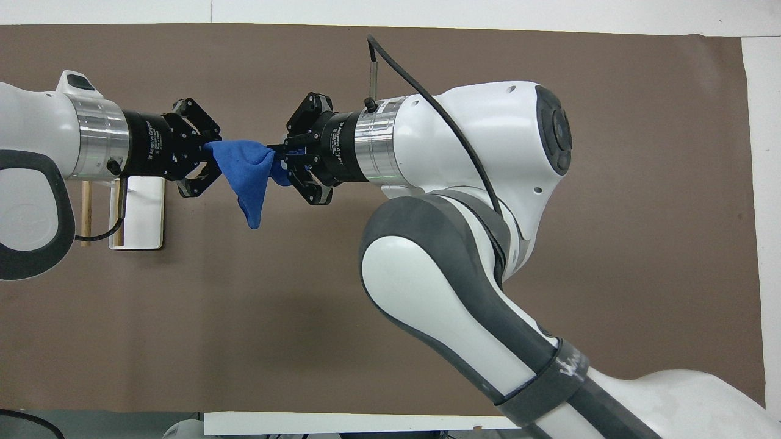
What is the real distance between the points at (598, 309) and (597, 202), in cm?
21.8
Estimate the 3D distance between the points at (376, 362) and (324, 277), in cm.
19.8
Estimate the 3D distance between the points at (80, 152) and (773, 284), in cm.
118.0
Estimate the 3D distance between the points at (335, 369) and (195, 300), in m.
0.31
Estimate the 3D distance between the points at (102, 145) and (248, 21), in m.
0.59
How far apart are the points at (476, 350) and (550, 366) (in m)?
0.05
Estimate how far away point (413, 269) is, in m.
0.28
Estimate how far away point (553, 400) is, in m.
0.26
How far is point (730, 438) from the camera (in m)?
0.26
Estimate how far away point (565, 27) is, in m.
0.89
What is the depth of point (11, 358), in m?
0.81
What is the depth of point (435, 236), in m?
0.27
